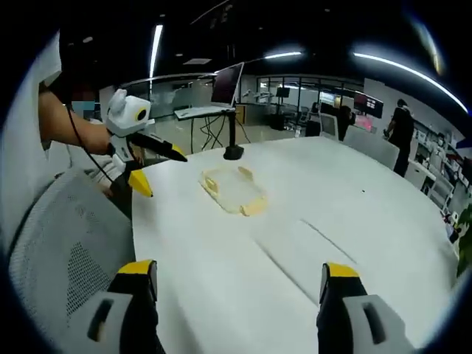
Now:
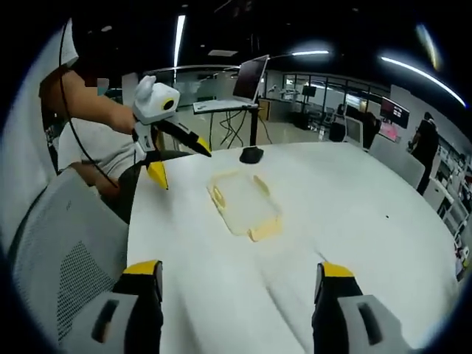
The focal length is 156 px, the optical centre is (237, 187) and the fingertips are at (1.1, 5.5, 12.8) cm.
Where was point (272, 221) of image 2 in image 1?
[259, 199]
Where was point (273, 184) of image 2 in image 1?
[256, 173]
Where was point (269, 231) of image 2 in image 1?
[258, 208]
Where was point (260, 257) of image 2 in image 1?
[253, 227]
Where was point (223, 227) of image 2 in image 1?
[217, 208]
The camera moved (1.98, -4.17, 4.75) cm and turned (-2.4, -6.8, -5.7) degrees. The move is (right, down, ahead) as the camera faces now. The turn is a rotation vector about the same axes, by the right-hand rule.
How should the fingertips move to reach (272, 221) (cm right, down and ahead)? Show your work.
In image 1: (259, 199)
Lens distortion: small
Corrected for the turn = (259, 199) rotated by (2.4, 6.8, 5.7) degrees = (277, 196)
Parallax in y = 196 - 221 = -25 px
Pixels from centre = 196 - 187 = 9 px
Depth = (focal length · move down - pixels from centre · move ahead) / parallax = (156 · (-4.17) - 9 · 4.75) / (-25) = (-650.52 - 42.75) / (-25) = -693.27 / (-25) = 27.7 cm
Right of the camera ≈ 6.4 cm
Down from the camera ≈ 6.2 cm
From the fingertips = (right, down, depth) - fingertips = (6.4, 6.2, 27.7) - (1.1, 5.5, 12.8) = (5.3, 0.7, 14.9) cm
Would closing now pinch that exact spot? no
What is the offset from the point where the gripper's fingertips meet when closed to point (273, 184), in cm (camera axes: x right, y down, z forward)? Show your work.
In image 1: (256, 173)
Lens distortion: small
Corrected for the turn = (256, 173) rotated by (2.4, 6.8, 5.7) degrees = (277, 169)
Parallax in y = 169 - 184 = -15 px
Pixels from centre = 169 - 187 = -18 px
Depth = (focal length · move down - pixels from centre · move ahead) / parallax = (156 · (-4.17) - (-18) · 4.75) / (-15) = (-650.52 - (-85.5)) / (-15) = -565.02 / (-15) = 37.7 cm
Right of the camera ≈ 8.9 cm
Down from the camera ≈ -0.7 cm
From the fingertips = (right, down, depth) - fingertips = (8.9, -0.7, 37.7) - (1.1, 5.5, 12.8) = (7.8, -6.2, 24.9) cm
Would closing now pinch that exact spot? no
